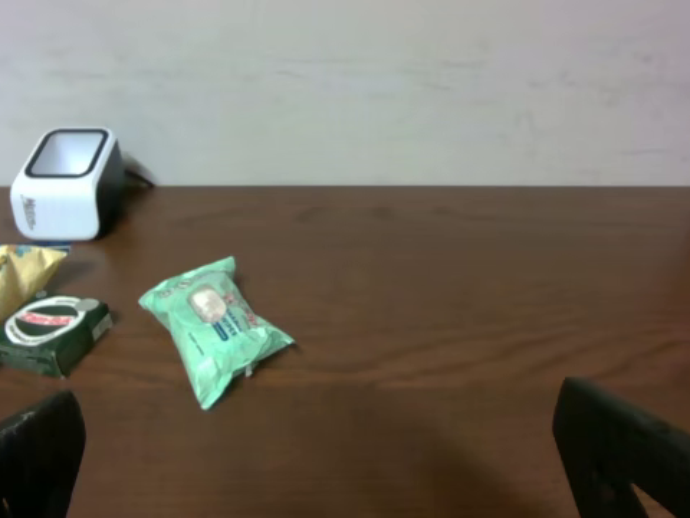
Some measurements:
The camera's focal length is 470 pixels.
the spot at (469, 255) depth from viewpoint	47.7 centimetres
farthest of the spot at (462, 384) and the spot at (522, 248)	the spot at (522, 248)
spatial distance the spot at (462, 384) to the spot at (488, 487)	7.5 centimetres
measured depth of the spot at (345, 262)	45.2 centimetres
